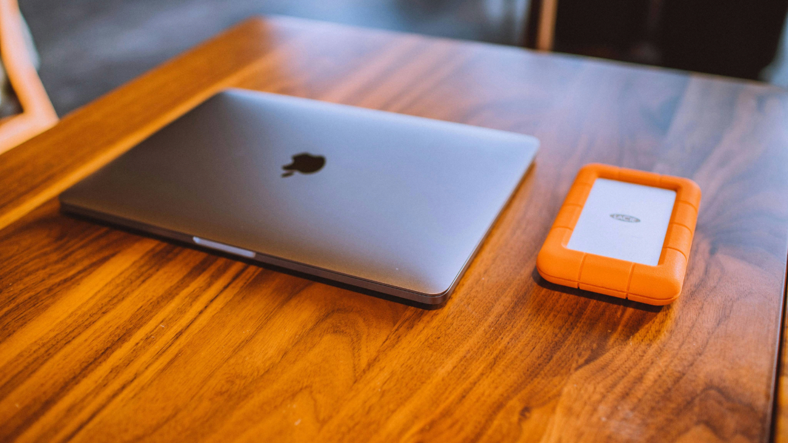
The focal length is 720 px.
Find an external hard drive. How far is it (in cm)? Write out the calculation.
Pixel: (623, 235)
Edge pixels: (537, 258), (695, 215)
Apparent size = √((695 − 537)² + (258 − 215)²) = 164 px
True size ≈ 10.0 cm
Depth = focal length × true size ÷ apparent size = 720 × 10.0 ÷ 164 = 43.9 cm
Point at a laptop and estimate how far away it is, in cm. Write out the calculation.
Pixel: (316, 187)
Edge pixels: (64, 191), (505, 203)
Apparent size = √((505 − 64)² + (203 − 191)²) = 441 px
True size ≈ 29.7 cm
Depth = focal length × true size ÷ apparent size = 720 × 29.7 ÷ 441 = 48.5 cm
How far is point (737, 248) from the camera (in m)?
0.456
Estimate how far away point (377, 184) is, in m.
0.477
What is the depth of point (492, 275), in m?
0.450
